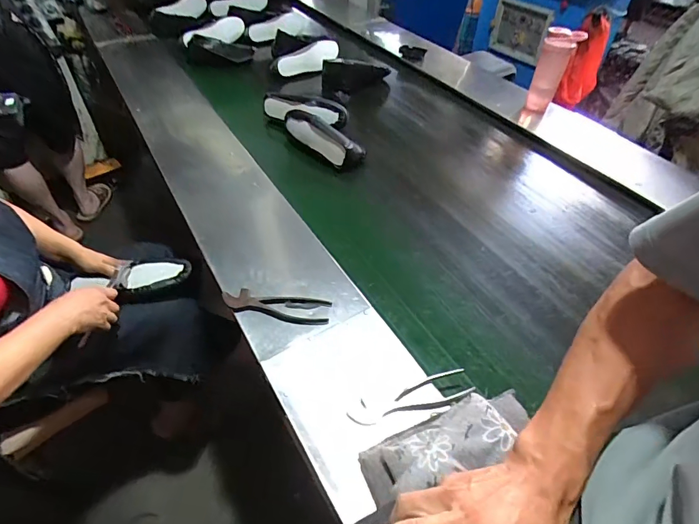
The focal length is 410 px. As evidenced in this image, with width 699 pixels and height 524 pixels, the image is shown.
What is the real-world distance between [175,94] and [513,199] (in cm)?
122.1

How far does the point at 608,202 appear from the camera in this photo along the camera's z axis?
99.9 cm

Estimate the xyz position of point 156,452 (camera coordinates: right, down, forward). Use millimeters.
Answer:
(-547, 540, 1162)

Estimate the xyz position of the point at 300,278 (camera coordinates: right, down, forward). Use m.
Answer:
(-0.097, 0.032, 0.811)

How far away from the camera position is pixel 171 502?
3.689 ft

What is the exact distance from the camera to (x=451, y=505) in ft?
1.11

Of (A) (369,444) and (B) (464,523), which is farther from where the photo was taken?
(A) (369,444)

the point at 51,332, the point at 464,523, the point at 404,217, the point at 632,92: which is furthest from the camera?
the point at 632,92

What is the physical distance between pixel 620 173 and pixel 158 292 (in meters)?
1.46

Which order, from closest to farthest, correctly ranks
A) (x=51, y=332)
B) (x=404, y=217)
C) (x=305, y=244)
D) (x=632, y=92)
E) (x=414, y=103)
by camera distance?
(x=51, y=332), (x=305, y=244), (x=404, y=217), (x=414, y=103), (x=632, y=92)

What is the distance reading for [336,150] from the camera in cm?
105.8

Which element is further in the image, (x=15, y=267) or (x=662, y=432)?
(x=15, y=267)

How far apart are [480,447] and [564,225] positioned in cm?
64.2

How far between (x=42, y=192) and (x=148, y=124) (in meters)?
0.92

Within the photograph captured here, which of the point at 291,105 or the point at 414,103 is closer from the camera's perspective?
the point at 291,105

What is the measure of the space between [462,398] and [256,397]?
2.451 feet

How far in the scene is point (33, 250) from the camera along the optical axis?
868 millimetres

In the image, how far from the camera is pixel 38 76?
153.9 cm

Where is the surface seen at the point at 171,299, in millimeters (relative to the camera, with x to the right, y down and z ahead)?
(-409, 86, 942)

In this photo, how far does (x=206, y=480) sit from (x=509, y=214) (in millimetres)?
1101

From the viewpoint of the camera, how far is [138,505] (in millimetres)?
1105

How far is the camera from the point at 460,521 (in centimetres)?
32.2

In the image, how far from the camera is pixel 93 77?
2.02 meters
